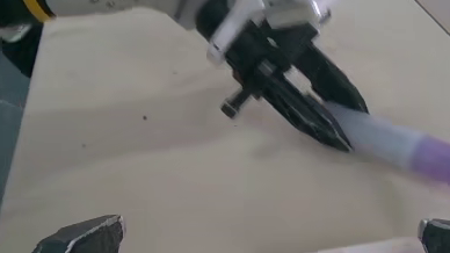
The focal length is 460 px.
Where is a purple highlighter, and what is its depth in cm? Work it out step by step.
Pixel: (412, 151)
Edge pixels: (389, 162), (401, 126)
Span in the image = sqrt((401 - 389)^2 + (162 - 126)^2) = 38 px
Physical span: about 2.6 cm
Depth = focal length * physical span / span in the image = 460 * 2.6 / 38 = 31.5 cm
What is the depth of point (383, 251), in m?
0.264
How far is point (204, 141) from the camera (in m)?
0.344
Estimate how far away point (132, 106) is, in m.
0.381
